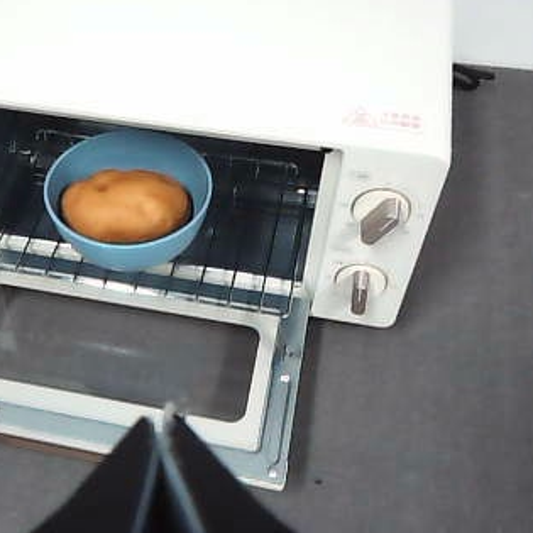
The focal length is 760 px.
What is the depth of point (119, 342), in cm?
62.2
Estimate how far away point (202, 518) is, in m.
0.093
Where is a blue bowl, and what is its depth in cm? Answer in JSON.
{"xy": [127, 261], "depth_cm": 52.7}
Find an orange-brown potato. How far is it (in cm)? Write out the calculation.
Position in the image: (127, 203)
Endpoints: (60, 206), (190, 206)
Span in pixels = 190 - 60 = 130 px
True span ≈ 9.3 cm
Distance from the camera = focal length * true span / span in pixels = 760 * 9.3 / 130 = 54.4 cm
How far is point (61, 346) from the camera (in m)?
0.619
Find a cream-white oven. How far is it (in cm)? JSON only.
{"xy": [203, 36], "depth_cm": 53.4}
